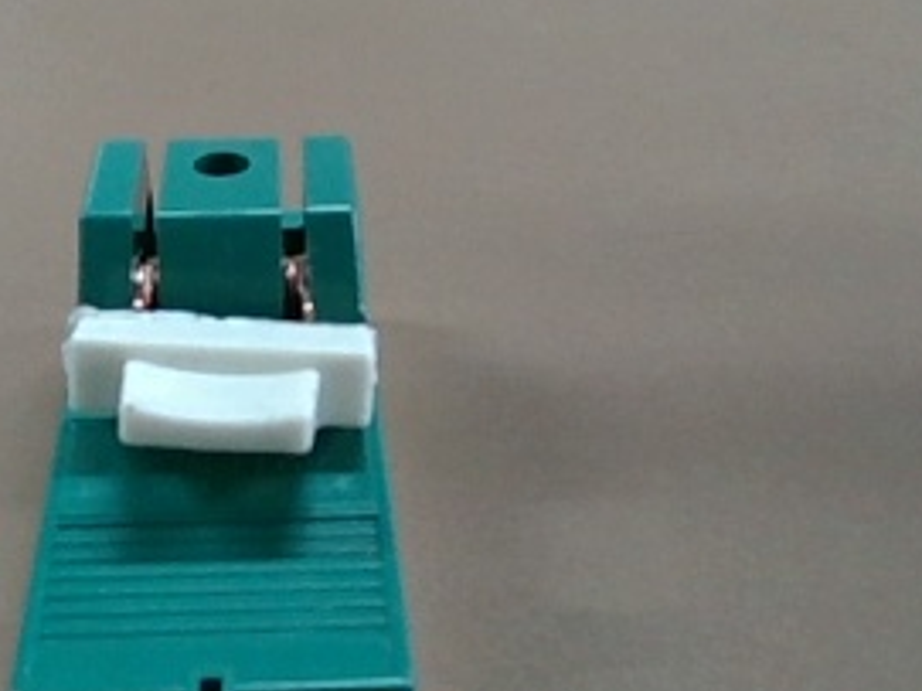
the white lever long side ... 38 mm.
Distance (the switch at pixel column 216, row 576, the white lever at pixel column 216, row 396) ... 21 mm.
